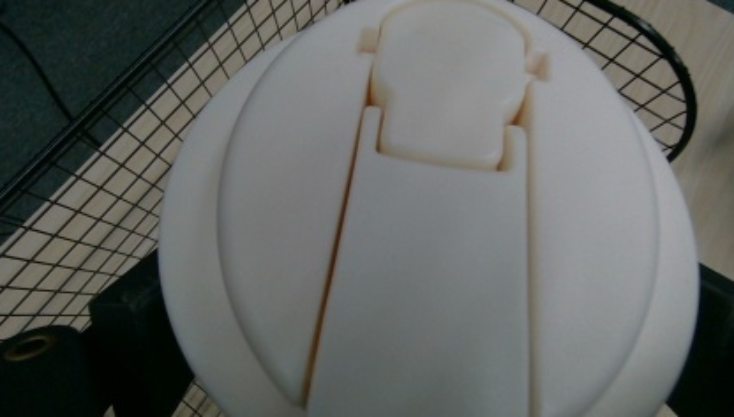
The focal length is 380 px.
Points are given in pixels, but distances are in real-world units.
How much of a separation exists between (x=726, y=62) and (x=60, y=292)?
57.6cm

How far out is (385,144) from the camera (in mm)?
62

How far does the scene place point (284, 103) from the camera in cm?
6.7

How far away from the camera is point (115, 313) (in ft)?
0.208

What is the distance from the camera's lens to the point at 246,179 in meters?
0.061

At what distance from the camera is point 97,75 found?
1.048m

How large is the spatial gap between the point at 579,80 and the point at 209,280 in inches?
2.86

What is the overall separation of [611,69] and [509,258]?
1.202 feet

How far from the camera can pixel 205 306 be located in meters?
0.060

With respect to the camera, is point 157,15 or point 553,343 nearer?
point 553,343

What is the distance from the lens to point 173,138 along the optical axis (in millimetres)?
308

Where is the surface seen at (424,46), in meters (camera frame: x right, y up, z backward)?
(0.011, 0.030, -0.070)

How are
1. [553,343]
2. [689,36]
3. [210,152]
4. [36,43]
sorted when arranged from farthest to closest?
[36,43] → [689,36] → [210,152] → [553,343]

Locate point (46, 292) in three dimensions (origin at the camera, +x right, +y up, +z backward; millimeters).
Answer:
(-234, -61, -280)

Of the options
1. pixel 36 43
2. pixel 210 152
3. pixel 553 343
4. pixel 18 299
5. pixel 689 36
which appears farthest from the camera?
pixel 36 43

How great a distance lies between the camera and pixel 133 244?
290 mm

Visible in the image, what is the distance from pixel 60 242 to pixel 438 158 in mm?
333

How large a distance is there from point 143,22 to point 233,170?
131.2cm

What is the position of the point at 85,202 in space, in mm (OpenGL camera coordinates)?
(-214, 5, -291)

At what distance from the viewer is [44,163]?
13.1 cm

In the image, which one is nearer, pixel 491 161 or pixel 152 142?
pixel 491 161

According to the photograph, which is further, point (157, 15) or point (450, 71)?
point (157, 15)
